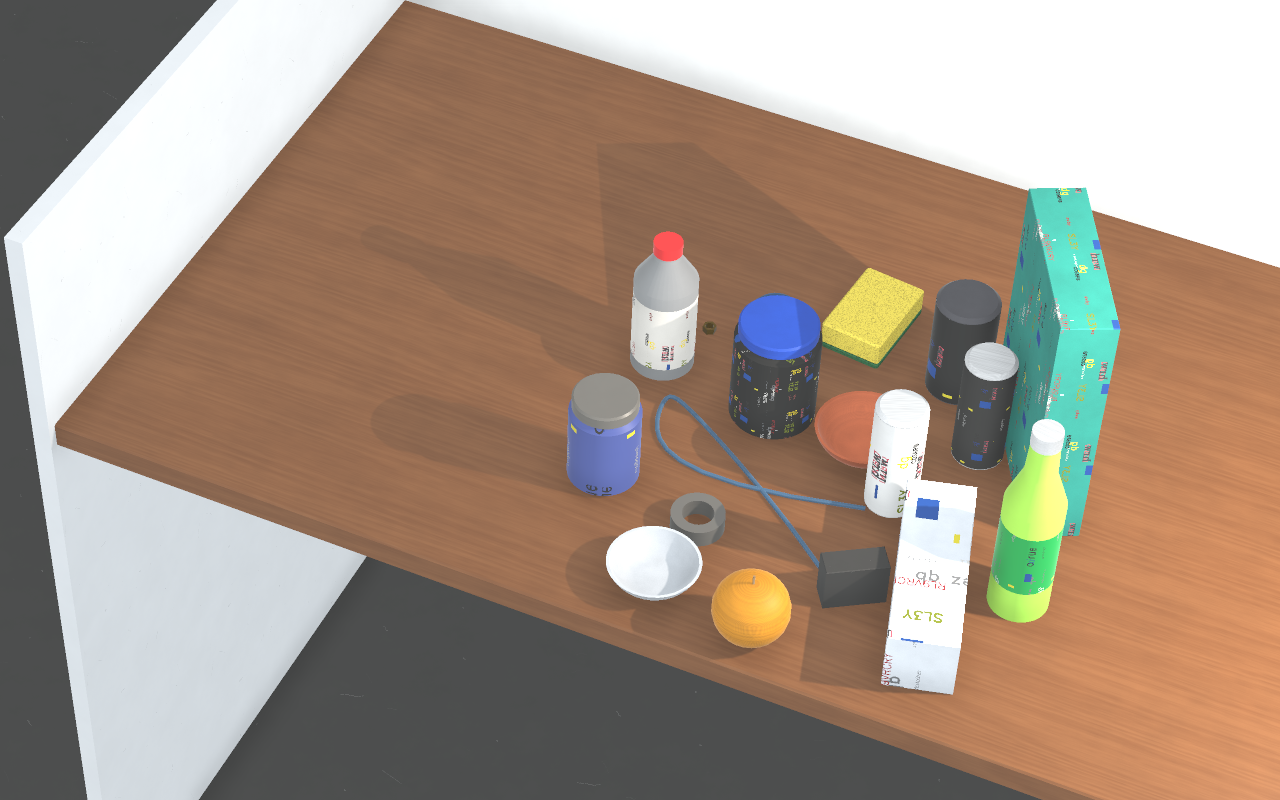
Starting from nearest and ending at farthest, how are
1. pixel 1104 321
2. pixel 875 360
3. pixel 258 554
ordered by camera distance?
pixel 1104 321 < pixel 875 360 < pixel 258 554

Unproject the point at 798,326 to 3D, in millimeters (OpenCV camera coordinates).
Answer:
(156, -73, 3030)

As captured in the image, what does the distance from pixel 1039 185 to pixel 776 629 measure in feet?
2.512

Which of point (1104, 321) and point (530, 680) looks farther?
point (530, 680)

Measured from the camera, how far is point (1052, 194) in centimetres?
294.8

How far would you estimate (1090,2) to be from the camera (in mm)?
3208

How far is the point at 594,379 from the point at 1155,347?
2.049 feet

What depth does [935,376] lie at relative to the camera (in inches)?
122.99

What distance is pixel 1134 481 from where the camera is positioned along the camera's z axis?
3.073 meters

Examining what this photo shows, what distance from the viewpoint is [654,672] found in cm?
394.4

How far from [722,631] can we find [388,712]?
1097mm

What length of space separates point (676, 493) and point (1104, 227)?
0.626 m

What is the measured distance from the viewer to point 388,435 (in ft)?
10.110

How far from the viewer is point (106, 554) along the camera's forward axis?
3.291 meters

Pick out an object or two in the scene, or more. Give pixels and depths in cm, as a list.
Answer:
- bottle [1030,530]: 284.4 cm

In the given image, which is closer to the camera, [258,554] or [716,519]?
[716,519]

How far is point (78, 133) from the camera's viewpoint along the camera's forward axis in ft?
15.278

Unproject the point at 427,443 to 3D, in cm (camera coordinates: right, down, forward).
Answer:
(-21.3, 4.4, 307.5)
